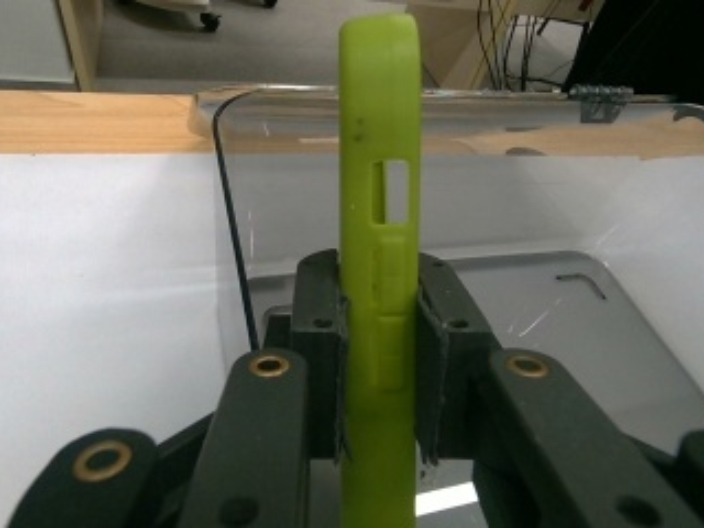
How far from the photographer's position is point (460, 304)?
3.41 inches

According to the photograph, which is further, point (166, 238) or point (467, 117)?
point (166, 238)

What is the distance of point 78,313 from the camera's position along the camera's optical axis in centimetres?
19.7

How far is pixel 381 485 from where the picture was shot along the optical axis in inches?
3.88

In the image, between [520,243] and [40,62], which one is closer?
[520,243]

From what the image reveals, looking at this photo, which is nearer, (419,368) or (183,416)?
(419,368)

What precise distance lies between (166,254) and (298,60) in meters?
1.616

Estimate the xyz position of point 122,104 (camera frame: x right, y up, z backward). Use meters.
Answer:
(-0.163, 0.113, -0.327)

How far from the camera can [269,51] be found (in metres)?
1.680

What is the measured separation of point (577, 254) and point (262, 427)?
27.4 centimetres

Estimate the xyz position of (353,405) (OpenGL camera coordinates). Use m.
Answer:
(0.000, -0.028, -0.095)

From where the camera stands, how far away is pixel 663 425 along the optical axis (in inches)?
8.88

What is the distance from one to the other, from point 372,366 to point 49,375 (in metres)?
0.149

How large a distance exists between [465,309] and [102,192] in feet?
0.736

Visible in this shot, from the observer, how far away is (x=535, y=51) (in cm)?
195.1

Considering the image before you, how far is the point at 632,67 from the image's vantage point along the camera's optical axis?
1.229 metres

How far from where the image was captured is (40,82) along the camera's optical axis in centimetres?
119.5

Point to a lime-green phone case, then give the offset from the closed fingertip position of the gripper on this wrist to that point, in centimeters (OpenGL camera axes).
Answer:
(381, 276), offset (0.3, 0.5, 2.1)
